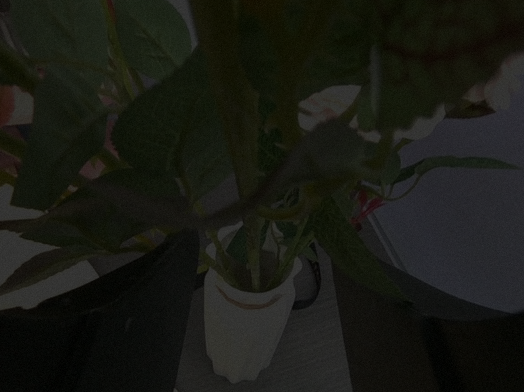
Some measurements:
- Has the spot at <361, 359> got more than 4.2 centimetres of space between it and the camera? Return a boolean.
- True
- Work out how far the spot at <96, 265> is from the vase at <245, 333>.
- 30.4 centimetres.
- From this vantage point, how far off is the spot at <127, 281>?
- 9.2 centimetres.
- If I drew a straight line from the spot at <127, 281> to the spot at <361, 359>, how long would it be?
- 7.0 centimetres.
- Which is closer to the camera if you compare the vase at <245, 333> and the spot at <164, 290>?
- The spot at <164, 290>.
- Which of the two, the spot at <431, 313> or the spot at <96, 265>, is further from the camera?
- The spot at <96, 265>.
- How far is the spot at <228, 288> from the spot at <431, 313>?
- 20.2 centimetres.
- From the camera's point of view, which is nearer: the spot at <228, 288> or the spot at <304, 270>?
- The spot at <228, 288>.
